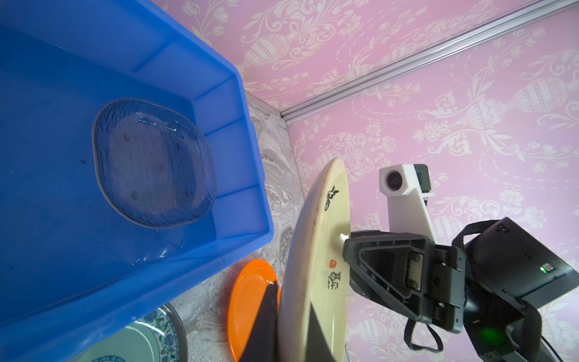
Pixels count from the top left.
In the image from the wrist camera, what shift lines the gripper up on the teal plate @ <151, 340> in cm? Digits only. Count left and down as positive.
[+13.7, +14.1]
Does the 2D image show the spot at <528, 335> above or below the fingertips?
below
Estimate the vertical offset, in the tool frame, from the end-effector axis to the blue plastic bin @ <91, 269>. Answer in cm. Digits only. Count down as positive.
+5.8
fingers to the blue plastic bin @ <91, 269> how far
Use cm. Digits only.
19.0
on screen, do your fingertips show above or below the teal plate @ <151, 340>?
above
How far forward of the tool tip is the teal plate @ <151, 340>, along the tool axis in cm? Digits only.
5.1
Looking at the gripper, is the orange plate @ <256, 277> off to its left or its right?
left
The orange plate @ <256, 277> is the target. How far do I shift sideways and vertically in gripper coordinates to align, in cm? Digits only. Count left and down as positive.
[+5.5, +22.6]
